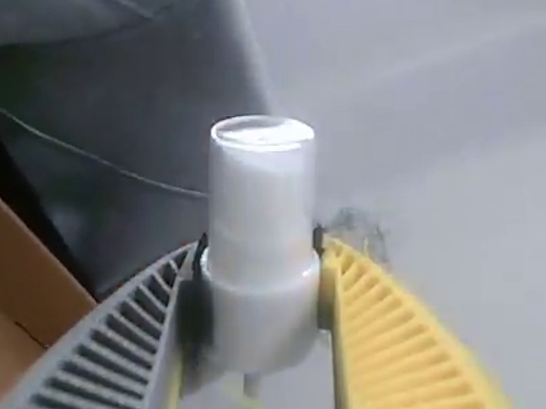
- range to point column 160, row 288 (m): 0.117
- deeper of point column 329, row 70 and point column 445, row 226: point column 329, row 70
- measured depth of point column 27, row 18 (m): 0.395
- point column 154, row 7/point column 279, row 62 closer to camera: point column 154, row 7
